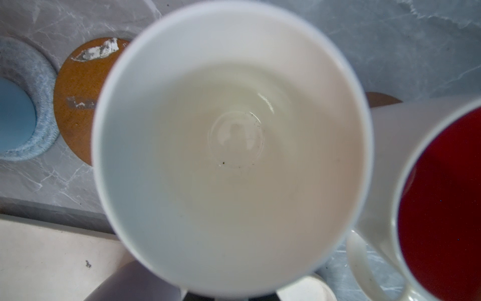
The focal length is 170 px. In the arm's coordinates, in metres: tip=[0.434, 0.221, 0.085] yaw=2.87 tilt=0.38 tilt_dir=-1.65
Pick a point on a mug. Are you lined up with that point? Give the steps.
Mug: at (419, 222)
Spot straight below the gripper: (238, 194)
Offset right in the picture ≈ 0.127 m
Offset up in the picture ≈ -0.002 m
Picture right, in the arm's axes = (cos(yaw), sin(yaw)) = (cos(2.87), sin(2.87)) = (-0.963, 0.268)
Picture up, in the arm's axes = (-sin(yaw), cos(yaw)) = (-0.268, -0.963)
Move = offset right · picture right + offset up · picture up = 0.127 · (-0.963, 0.268) + (-0.002) · (-0.268, -0.963) = (-0.122, 0.036) m
New position = tip + move = (0.434, 0.221) + (-0.122, 0.036) = (0.312, 0.257) m
Distance to move = √((-0.122)² + 0.036²) = 0.127 m
Lined up (within 0.02 m)? 0.127 ≥ 0.02, so no
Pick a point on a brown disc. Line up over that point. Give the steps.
Brown disc: at (87, 65)
Spot straight below the gripper: (238, 194)
Offset right in the picture ≈ -0.130 m
Offset up in the picture ≈ 0.109 m
Picture right, in the arm's axes = (cos(yaw), sin(yaw)) = (cos(2.87), sin(2.87)) = (-0.963, 0.268)
Picture up, in the arm's axes = (-sin(yaw), cos(yaw)) = (-0.268, -0.963)
Move = offset right · picture right + offset up · picture up = -0.130 · (-0.963, 0.268) + 0.109 · (-0.268, -0.963) = (0.096, -0.140) m
New position = tip + move = (0.434, 0.221) + (0.096, -0.140) = (0.530, 0.081) m
Distance to move = √(0.096² + (-0.140)²) = 0.170 m
Lined up already (within 0.02 m)? 0.170 ≥ 0.02, so no
